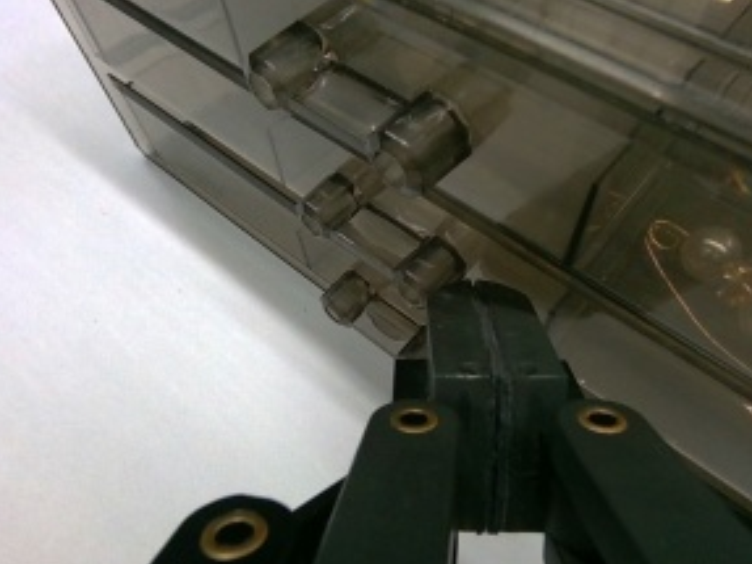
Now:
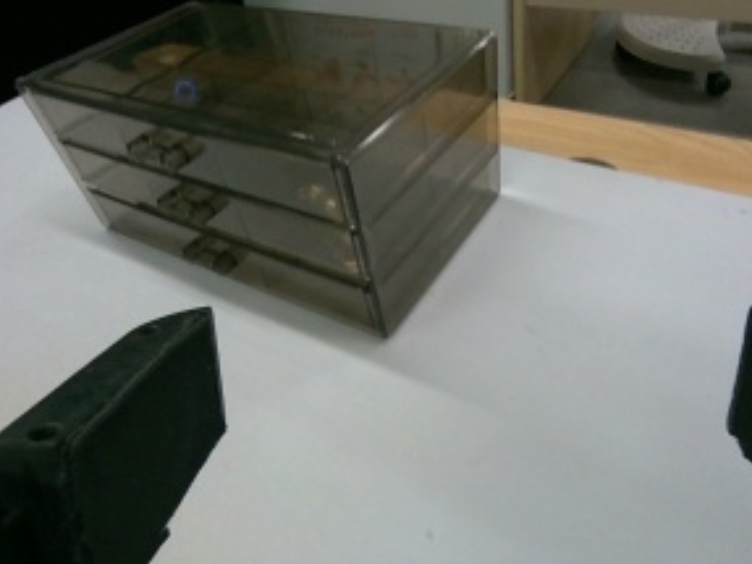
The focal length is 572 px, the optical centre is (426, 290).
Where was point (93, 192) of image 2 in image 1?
[119, 86]
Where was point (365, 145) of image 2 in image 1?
out of view
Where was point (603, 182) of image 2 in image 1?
out of view
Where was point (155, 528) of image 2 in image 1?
on the gripper
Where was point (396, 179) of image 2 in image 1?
out of view
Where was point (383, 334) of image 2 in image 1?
out of view
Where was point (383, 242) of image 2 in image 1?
out of view
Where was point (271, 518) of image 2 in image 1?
out of view
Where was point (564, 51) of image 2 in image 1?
out of view
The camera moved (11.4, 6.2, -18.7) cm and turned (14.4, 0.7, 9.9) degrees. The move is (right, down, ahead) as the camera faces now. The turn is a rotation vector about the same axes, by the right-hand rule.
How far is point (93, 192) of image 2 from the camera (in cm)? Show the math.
In image 1: (119, 86)
Lens distortion: small
Corrected for the turn = (119, 86) rotated by (-14.4, -0.7, -9.9) degrees = (106, 289)
Disparity in y = 289 − 192 = 97 px
Pixels from centre = 289 − 290 = -1 px
Depth = (focal length × move down − pixels from centre × move ahead) ÷ disparity = (572 × 6.2 − (-1) × (-18.7)) ÷ 97 = (3546.4 − 18.7) ÷ 97 = 3527.7 ÷ 97 = 36.4 cm
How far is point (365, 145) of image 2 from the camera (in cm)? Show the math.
In image 1: out of view, so can't triangulate
Estimated depth ≈ 22.3 cm
